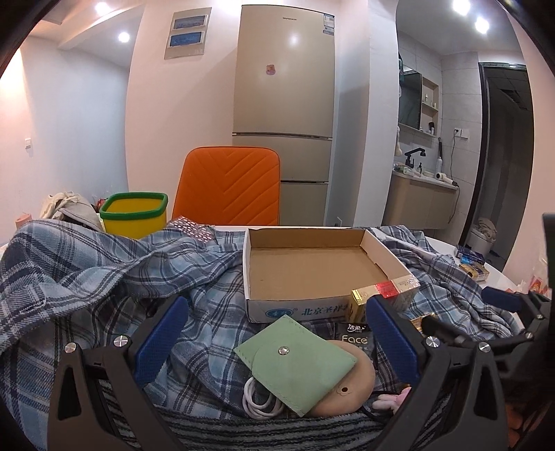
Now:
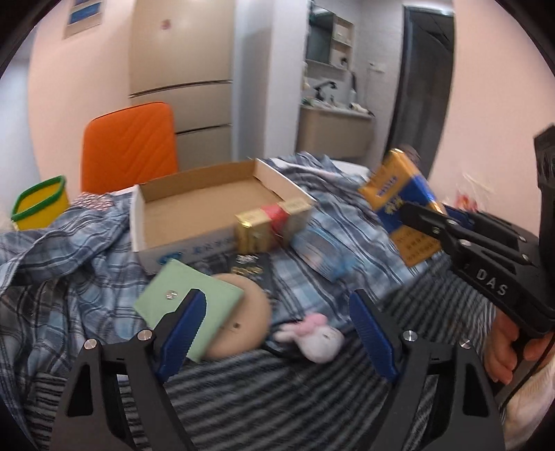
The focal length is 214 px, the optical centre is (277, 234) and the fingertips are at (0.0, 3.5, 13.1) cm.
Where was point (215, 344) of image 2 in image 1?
[322, 403]
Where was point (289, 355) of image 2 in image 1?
[381, 419]
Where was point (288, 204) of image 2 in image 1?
[398, 283]
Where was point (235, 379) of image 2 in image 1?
[336, 436]
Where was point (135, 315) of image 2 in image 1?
[231, 357]
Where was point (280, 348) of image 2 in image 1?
[376, 413]
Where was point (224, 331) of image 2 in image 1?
[332, 393]
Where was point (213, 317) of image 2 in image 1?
[326, 380]
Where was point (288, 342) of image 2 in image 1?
[383, 409]
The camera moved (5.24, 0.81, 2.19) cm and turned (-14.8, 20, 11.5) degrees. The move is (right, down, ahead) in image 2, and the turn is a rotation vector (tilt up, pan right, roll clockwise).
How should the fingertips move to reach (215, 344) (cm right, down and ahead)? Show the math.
In image 1: (322, 403)
Lens distortion: too large to triangulate
Estimated depth ≈ 14.0 cm
Right of the camera ≈ -4.7 cm
Down from the camera ≈ 8.3 cm
From the fingertips = (right, down, depth) - fingertips = (-4.7, 8.3, 14.0) - (0.0, 3.5, 13.1) = (-4.7, 4.8, 0.9) cm
Would the fingertips close on that exact spot? no
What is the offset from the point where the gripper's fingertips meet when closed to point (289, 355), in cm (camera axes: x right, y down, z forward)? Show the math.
In image 1: (381, 419)
Lens distortion: too large to triangulate
Estimated depth ≈ 14.2 cm
Right of the camera ≈ 0.9 cm
Down from the camera ≈ 9.1 cm
From the fingertips = (right, down, depth) - fingertips = (0.9, 9.1, 14.2) - (0.0, 3.5, 13.1) = (0.9, 5.6, 1.1) cm
Would the fingertips close on that exact spot? no
